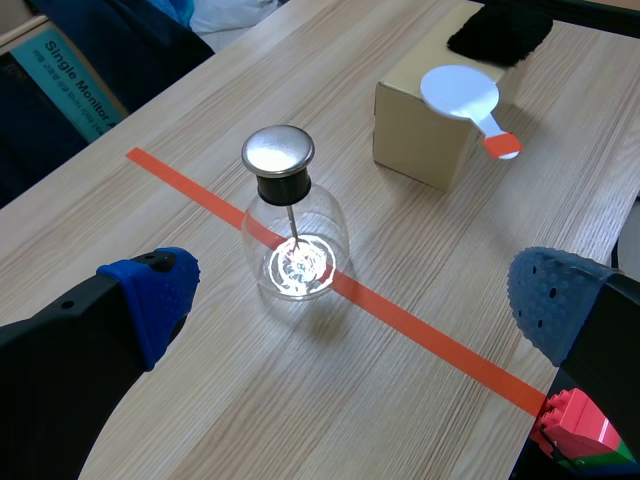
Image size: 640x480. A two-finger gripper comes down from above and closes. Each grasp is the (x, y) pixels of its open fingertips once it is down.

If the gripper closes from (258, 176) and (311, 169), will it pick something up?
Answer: No

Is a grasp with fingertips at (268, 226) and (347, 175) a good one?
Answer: No

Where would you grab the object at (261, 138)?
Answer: [[237, 190], [331, 167]]

